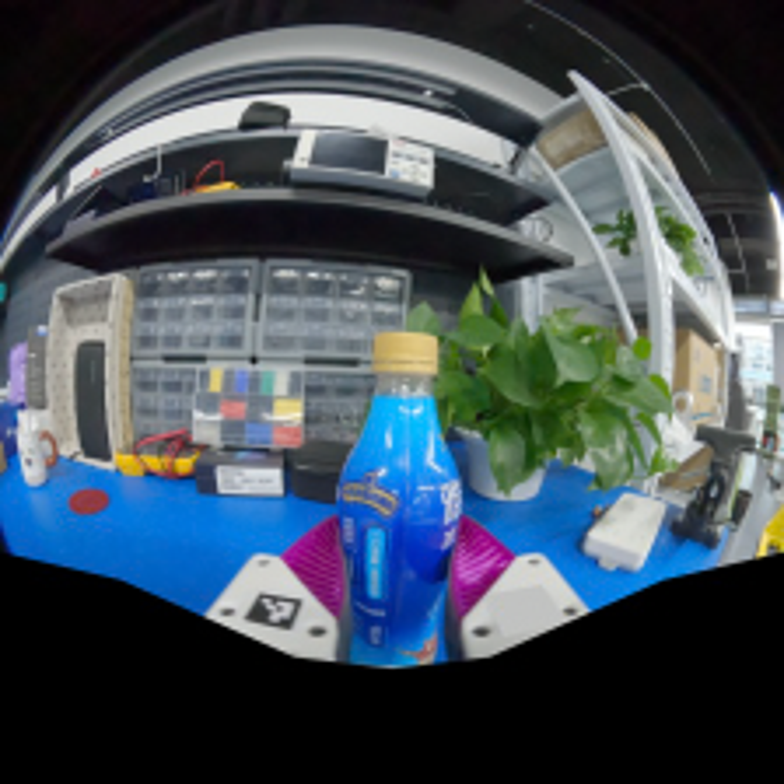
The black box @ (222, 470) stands 54 millimetres high.
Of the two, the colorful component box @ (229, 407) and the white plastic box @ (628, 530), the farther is the colorful component box.
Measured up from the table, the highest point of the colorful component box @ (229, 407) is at 177 millimetres.
